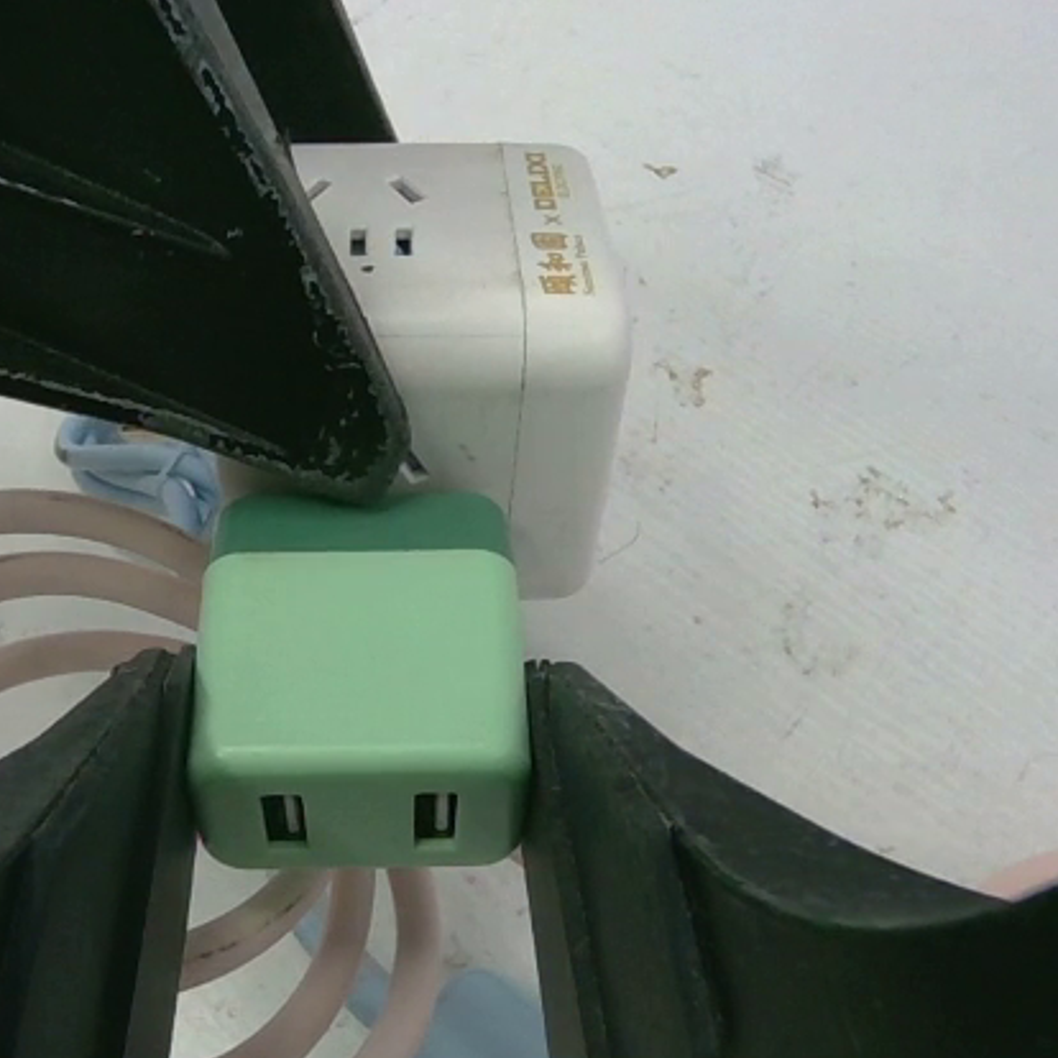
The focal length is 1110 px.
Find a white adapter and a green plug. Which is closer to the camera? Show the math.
White adapter: pixel (466, 223), depth ≈ 15.7 cm
Green plug: pixel (361, 750), depth ≈ 12.4 cm
Compare the depths: 12.4 < 15.7
Closer: green plug
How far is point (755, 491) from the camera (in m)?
0.320
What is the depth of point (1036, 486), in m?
0.306
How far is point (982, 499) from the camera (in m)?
0.306
